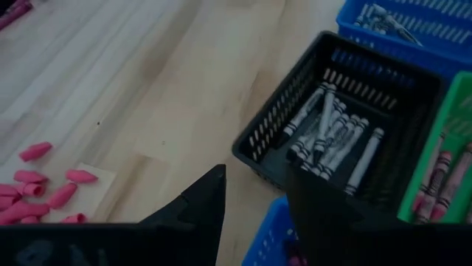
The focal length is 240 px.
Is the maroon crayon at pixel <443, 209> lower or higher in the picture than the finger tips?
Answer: lower
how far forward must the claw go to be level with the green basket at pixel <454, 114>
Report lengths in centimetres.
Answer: 10.9
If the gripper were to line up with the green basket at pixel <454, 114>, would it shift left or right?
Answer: right
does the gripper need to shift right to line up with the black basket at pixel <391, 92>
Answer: yes
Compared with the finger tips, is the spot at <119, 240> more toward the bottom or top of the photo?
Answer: bottom
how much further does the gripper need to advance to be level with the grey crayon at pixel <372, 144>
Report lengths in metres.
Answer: 0.103
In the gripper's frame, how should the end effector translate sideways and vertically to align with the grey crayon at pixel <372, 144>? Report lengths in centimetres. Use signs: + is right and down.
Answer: [11.2, 2.6]
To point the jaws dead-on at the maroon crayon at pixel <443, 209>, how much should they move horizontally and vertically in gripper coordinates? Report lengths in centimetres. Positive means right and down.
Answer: [15.2, 6.3]
